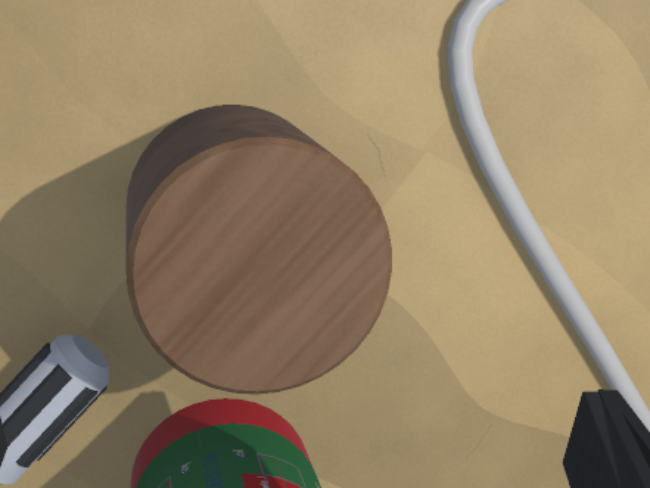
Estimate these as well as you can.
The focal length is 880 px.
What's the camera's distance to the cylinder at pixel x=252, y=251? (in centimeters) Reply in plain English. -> Estimated at 17.0 cm.
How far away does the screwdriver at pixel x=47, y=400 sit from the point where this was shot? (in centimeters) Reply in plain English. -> Depth: 20.8 cm.
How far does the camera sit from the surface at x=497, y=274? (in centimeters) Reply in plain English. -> Around 24.6 cm.
